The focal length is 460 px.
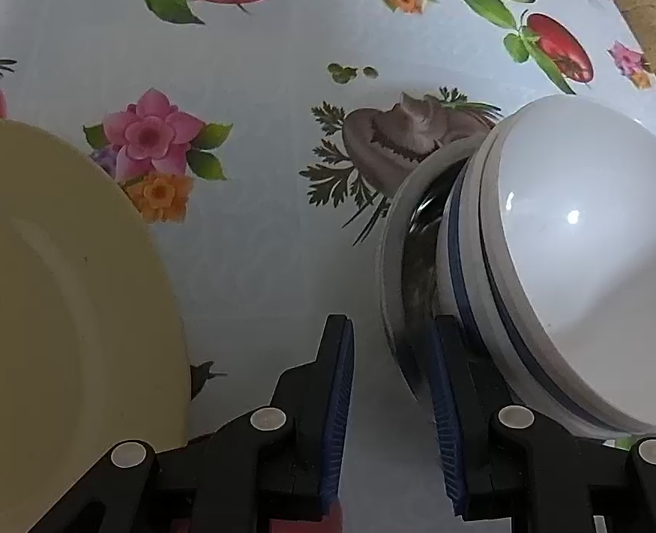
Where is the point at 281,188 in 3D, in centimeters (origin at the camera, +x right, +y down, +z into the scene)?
(-1.8, -3.0, 17.6)

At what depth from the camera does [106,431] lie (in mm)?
108

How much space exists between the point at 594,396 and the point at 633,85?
0.35m

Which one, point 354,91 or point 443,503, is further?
point 354,91

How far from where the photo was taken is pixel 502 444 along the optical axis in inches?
2.87

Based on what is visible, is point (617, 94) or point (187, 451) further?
point (617, 94)

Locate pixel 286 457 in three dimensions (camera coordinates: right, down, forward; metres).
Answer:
(-0.008, 0.035, 0.079)

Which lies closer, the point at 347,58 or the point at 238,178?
the point at 238,178

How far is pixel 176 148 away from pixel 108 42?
0.209 feet

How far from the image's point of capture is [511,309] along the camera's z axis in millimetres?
95

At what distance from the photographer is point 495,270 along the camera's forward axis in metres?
0.10

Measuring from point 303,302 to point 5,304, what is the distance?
0.10 m

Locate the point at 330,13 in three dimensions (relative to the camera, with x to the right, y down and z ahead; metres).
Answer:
(-0.001, -0.129, 0.212)

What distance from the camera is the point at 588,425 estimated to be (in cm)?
9.8

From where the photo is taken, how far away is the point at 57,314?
11.5 cm

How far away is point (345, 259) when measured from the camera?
0.18 m

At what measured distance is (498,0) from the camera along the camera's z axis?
10.76 inches

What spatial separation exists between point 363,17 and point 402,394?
18.8 centimetres

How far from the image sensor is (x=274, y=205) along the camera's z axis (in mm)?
173

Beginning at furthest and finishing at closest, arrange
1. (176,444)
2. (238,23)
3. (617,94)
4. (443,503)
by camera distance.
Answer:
(617,94) → (238,23) → (443,503) → (176,444)

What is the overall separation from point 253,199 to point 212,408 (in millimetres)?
77

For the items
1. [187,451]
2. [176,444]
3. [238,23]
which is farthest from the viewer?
[238,23]

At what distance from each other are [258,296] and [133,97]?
9.4cm
